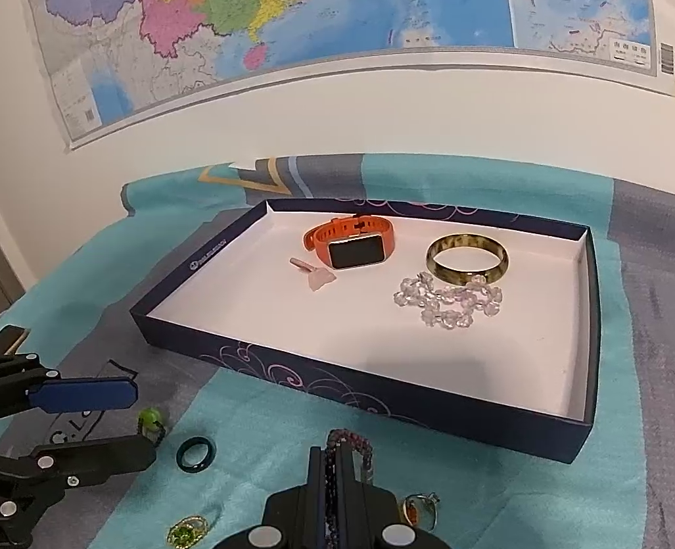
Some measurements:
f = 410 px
Input: What depth does the camera see the spot at pixel column 558, row 359 at (metres)? Leave out the unit.
Output: 0.201
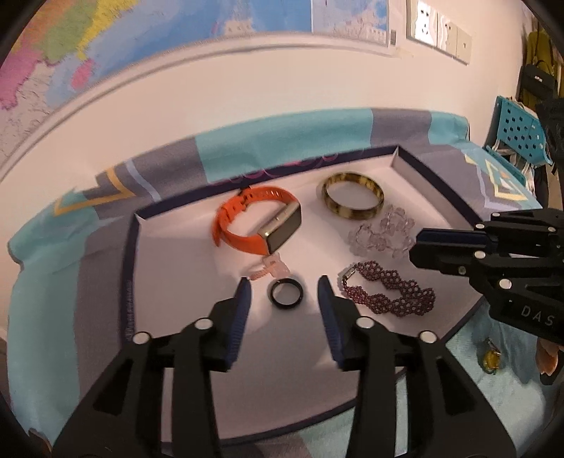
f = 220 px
Input: What depth does the camera see the spot at pixel column 225, row 193 at (metres)? Leave out the unit.
Output: 0.189
